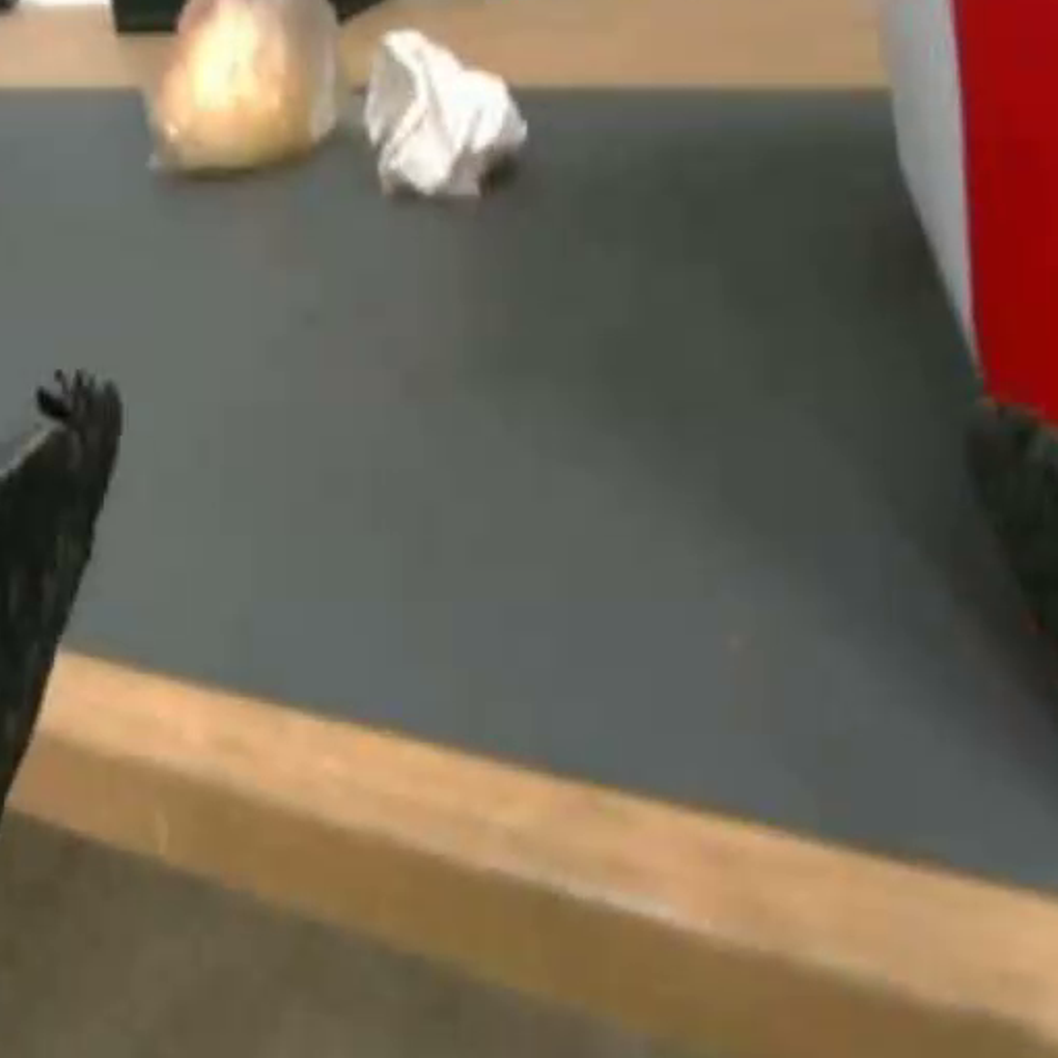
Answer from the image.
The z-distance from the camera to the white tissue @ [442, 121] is 41 centimeters.
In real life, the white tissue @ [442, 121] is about 7 centimeters long.
